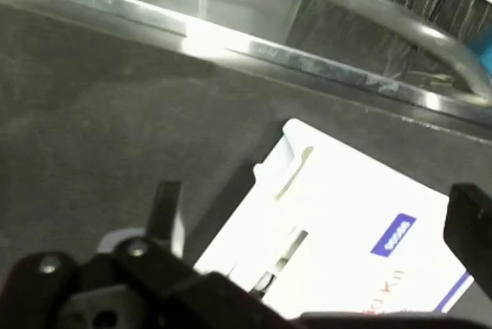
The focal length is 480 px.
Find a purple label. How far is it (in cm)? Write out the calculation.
Pixel: (402, 223)
Endpoints: (379, 254), (408, 215)
Apparent size = √((408 - 379)² + (254 - 215)²) = 49 px
Actual size ≈ 3.5 cm
Distance from the camera = focal length × actual size / apparent size = 480 × 3.5 / 49 = 34.3 cm
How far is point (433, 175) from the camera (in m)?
0.39
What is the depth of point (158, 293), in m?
0.10
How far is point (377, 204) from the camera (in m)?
0.32
